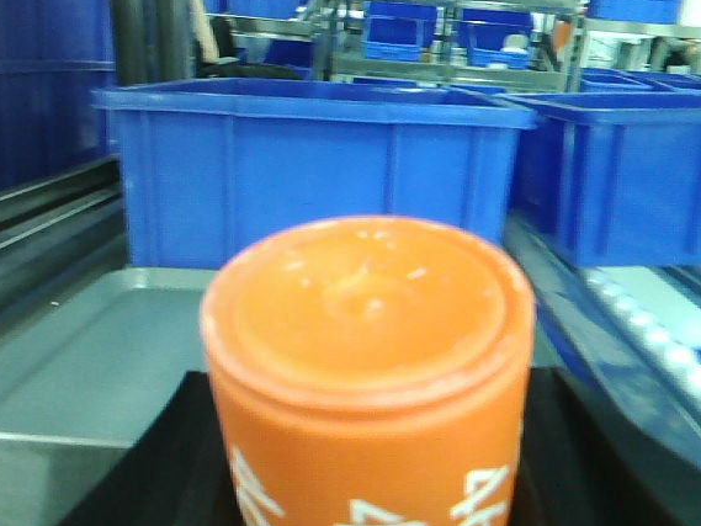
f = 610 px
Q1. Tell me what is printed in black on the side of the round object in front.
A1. The markings are white, not black.

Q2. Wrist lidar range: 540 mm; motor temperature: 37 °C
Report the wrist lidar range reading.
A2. The wrist lidar range reads 540 mm.

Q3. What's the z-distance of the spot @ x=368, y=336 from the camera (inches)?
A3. Roughly 3.0 in

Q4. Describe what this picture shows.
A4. A round orange object with white markings is close to the camera, with a grey surface, blue plastic bins and shelving behind it.

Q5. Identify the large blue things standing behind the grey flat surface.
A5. Blue plastic bins.

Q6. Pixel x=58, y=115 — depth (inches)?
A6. Roughly 35.7 in

